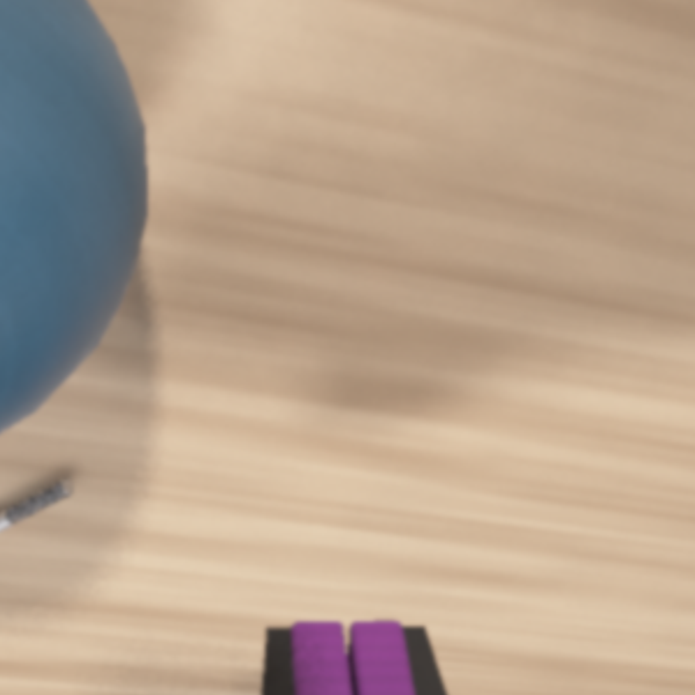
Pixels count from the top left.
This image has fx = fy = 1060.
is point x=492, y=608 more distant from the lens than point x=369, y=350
Yes
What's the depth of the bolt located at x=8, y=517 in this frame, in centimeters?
Roughly 17.7 centimeters from the viewpoint.
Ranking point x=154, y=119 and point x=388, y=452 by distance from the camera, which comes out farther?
It would be point x=388, y=452.
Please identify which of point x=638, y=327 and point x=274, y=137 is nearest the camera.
The closer one is point x=274, y=137.
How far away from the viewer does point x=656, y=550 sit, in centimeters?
Close to 21.4 centimeters.
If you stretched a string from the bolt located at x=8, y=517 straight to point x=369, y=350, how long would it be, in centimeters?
Roughly 6.8 centimeters.
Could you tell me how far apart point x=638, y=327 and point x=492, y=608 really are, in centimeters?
It's about 7.9 centimeters.
